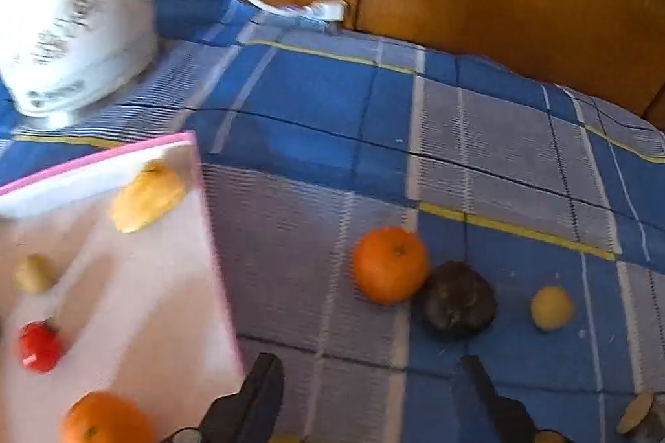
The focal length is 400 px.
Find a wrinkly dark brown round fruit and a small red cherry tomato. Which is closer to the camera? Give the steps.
Wrinkly dark brown round fruit: at (454, 304), depth ≈ 20.0 cm
Small red cherry tomato: at (41, 348), depth ≈ 14.3 cm
Compare the depths: 14.3 < 20.0
Answer: small red cherry tomato
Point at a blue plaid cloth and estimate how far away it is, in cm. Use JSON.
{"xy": [329, 137], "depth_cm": 27.4}
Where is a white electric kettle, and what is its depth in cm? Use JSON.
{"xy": [102, 37], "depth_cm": 21.4}
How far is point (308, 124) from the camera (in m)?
0.28
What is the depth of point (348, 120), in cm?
28.7
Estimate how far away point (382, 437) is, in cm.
17.9
